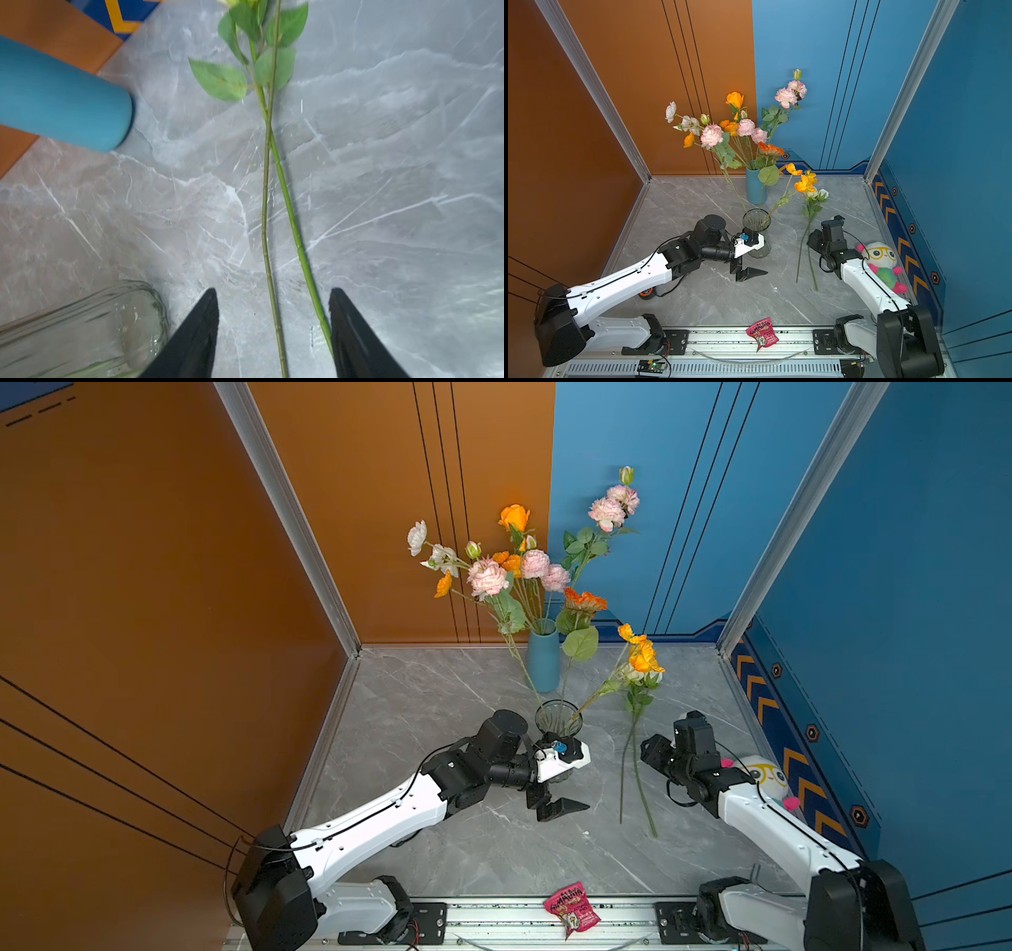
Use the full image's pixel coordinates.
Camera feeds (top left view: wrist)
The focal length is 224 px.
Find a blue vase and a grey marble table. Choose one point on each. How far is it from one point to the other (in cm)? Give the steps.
Blue vase: pixel (48, 92), depth ~ 25.1 cm
Grey marble table: pixel (446, 152), depth ~ 15.1 cm
Difference across the image ~ 37.6 cm
Depth difference = 25.1 - 15.1 = 10.0 cm
Straight-line distance = sqrt(difference across the image**2 + depth difference**2) = sqrt(37.6**2 + 10.0**2) = 38.9 cm
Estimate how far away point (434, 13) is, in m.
0.170
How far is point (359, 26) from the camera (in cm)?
19.6
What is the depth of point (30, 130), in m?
0.266
